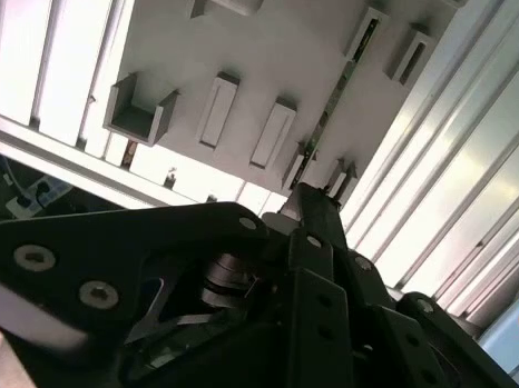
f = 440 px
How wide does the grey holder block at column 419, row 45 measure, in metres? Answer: approx. 0.019 metres
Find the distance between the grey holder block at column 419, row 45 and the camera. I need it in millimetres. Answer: approx. 299 millimetres
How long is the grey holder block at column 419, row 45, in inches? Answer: approx. 1.4 inches
